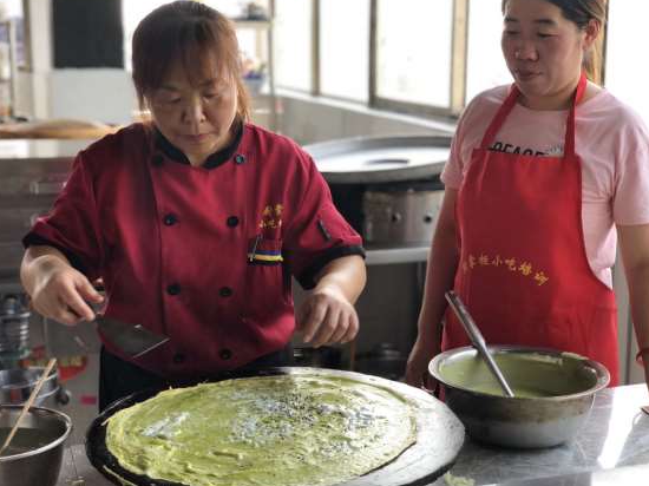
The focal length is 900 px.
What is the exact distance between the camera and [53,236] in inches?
59.3

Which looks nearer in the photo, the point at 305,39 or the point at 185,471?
the point at 185,471

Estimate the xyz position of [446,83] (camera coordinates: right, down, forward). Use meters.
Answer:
(0.65, -0.85, 4.76)

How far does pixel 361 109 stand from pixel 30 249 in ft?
13.7

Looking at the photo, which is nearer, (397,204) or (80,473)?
(80,473)

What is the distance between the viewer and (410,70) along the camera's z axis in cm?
519

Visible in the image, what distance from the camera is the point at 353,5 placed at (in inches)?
244

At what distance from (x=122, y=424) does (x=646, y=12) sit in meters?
2.57

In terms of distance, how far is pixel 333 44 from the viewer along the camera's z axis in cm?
665

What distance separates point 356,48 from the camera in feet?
20.4

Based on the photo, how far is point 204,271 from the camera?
1567 mm

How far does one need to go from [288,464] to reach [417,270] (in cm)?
250

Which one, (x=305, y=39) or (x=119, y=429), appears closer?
(x=119, y=429)

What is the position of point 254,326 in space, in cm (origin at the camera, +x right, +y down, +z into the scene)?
(-12, 15, 158)

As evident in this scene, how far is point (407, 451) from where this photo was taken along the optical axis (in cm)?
118

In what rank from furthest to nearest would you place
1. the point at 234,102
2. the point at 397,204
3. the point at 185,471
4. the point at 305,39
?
1. the point at 305,39
2. the point at 397,204
3. the point at 234,102
4. the point at 185,471

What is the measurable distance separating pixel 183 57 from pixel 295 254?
40 cm

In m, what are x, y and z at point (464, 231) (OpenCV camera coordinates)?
(0.28, -0.02, 1.82)

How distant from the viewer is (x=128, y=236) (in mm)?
1546

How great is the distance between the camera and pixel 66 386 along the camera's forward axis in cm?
309

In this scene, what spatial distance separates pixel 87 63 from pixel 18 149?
4593 millimetres

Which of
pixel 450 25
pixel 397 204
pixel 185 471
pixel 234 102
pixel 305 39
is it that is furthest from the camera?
pixel 305 39

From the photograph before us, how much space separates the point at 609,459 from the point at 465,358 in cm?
28
